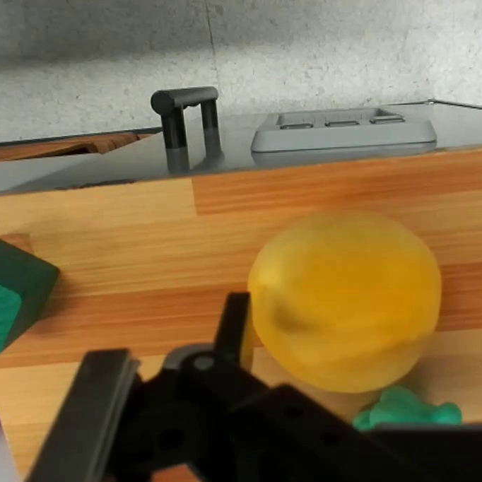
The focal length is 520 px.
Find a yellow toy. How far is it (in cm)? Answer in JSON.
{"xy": [345, 276], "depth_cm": 18.0}
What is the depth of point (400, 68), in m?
0.75
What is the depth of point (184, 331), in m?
0.23
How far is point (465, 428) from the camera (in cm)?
9.9
